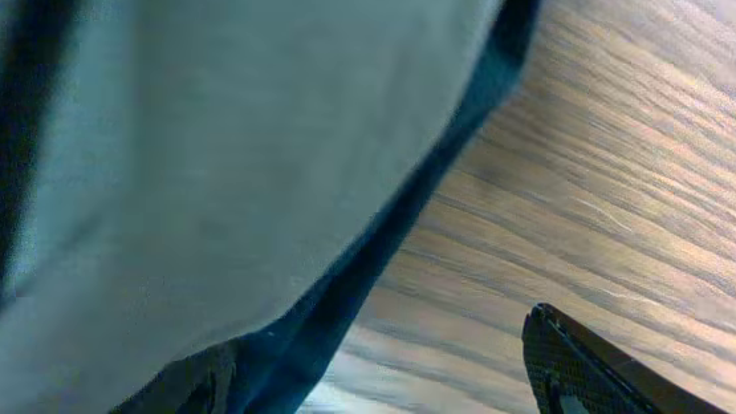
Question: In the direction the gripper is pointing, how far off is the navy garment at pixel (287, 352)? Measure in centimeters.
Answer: 1.7 cm

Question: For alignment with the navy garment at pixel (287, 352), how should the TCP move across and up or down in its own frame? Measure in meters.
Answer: Left: 0.025 m and down: 0.026 m

